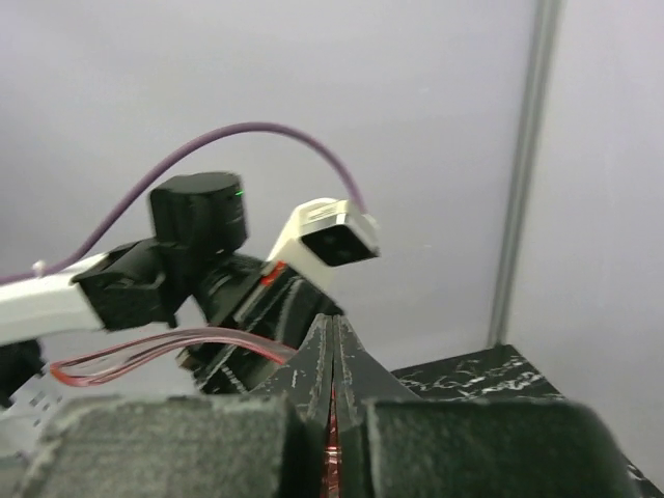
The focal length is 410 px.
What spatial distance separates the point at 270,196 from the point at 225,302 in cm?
50.1

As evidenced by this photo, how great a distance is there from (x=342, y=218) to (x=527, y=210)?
70.1 cm

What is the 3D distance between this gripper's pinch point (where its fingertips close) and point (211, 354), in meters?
0.14

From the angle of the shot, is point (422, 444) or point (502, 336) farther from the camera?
point (502, 336)

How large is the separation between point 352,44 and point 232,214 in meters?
0.48

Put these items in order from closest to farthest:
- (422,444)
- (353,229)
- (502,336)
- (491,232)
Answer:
1. (422,444)
2. (353,229)
3. (491,232)
4. (502,336)

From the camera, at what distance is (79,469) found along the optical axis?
0.101ft

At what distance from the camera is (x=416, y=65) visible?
70.2cm

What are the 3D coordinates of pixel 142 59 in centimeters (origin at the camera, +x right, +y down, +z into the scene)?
(-29.5, -29.6, 61.4)

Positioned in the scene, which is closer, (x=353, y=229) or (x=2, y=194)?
(x=353, y=229)

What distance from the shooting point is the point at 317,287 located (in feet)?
0.95

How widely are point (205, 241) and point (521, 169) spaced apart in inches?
28.29

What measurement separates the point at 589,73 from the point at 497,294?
50.4 cm

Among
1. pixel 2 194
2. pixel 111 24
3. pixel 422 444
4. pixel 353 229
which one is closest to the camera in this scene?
pixel 422 444

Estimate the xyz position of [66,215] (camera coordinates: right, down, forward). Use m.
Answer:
(-0.458, -0.065, 0.684)

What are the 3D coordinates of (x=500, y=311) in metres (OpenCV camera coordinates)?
(0.399, 0.142, 0.983)

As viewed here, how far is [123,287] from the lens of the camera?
11.96 inches

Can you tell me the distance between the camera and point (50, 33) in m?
0.58

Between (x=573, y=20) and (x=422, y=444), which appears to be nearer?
(x=422, y=444)

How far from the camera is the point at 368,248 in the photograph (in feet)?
0.97

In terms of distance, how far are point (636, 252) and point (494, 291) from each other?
377 millimetres

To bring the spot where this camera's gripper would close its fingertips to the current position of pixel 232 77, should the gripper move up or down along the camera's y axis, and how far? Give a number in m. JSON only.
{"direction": "up", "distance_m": 0.303}

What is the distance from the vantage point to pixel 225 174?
12.91 inches

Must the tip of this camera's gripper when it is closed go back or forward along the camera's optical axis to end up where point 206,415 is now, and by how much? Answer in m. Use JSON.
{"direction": "back", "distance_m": 0.116}

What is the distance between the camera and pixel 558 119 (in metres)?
0.72

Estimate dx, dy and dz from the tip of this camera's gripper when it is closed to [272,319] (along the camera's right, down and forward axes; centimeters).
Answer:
(-3.9, 2.3, 11.2)

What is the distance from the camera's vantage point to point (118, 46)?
600 mm
